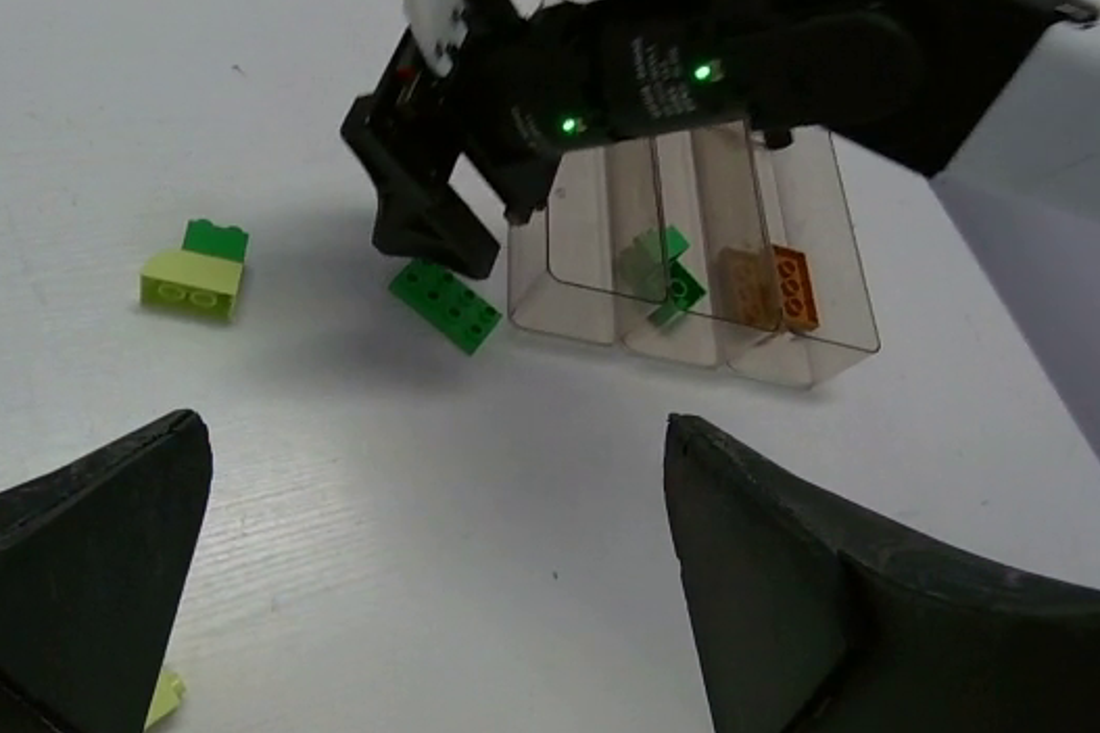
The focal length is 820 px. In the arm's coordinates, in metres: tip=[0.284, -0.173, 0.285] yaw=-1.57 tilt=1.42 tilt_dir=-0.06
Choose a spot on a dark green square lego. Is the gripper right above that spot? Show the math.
Dark green square lego: at (207, 239)
Spot straight below the gripper: (232, 657)
Gap right in the picture ≈ -0.047 m
Gap up in the picture ≈ 0.196 m
Picture right, in the arm's axes = (cos(yaw), sin(yaw)) = (cos(-1.57), sin(-1.57)) = (0.001, -1.000)
Picture up, in the arm's axes = (-sin(yaw), cos(yaw)) = (1.000, 0.001)
Move = gap right * picture right + gap up * picture up = -0.047 * (0.001, -1.000) + 0.196 * (1.000, 0.001) = (0.196, 0.047) m
New position = tip + move = (0.284, -0.173) + (0.196, 0.047) = (0.480, -0.126) m
Distance to move = sqrt(0.196^2 + 0.047^2) = 0.202 m
Lined up (within 0.02 m)? 0.202 >= 0.02, so no
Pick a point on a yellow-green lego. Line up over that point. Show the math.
Yellow-green lego: at (178, 280)
Spot straight below the gripper: (232, 657)
Gap right in the picture ≈ -0.057 m
Gap up in the picture ≈ 0.169 m
Picture right, in the arm's axes = (cos(yaw), sin(yaw)) = (cos(-1.57), sin(-1.57)) = (0.001, -1.000)
Picture up, in the arm's axes = (-sin(yaw), cos(yaw)) = (1.000, 0.001)
Move = gap right * picture right + gap up * picture up = -0.057 * (0.001, -1.000) + 0.169 * (1.000, 0.001) = (0.169, 0.057) m
New position = tip + move = (0.284, -0.173) + (0.169, 0.057) = (0.453, -0.116) m
Distance to move = sqrt(0.169^2 + 0.057^2) = 0.178 m
Already lined up (within 0.02 m)? 0.178 >= 0.02, so no
